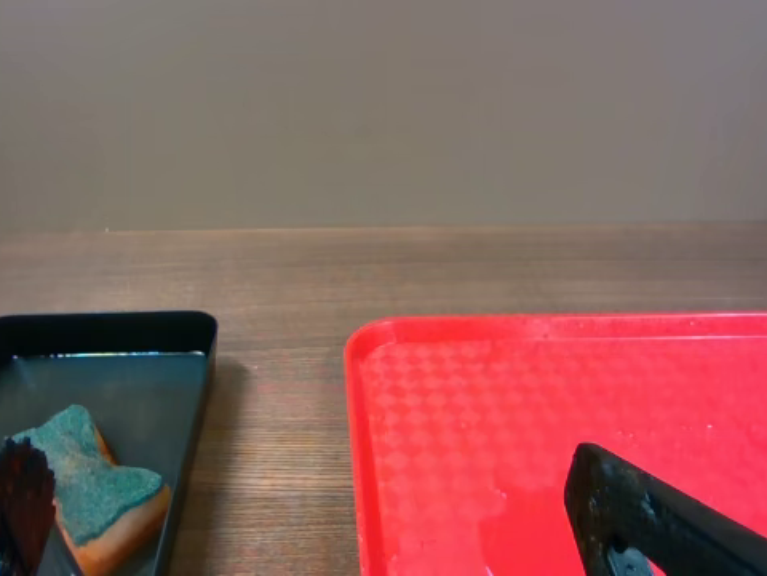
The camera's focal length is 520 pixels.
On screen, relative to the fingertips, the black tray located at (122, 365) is higher.
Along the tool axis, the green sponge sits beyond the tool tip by 11.5 centimeters.
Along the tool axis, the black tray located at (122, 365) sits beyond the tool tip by 25.3 centimeters.
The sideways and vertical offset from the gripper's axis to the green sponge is 10.2 centimeters to the left and 12.9 centimeters down.
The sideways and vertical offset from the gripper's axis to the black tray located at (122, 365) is 14.0 centimeters to the left and 15.0 centimeters down.
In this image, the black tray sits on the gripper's left.
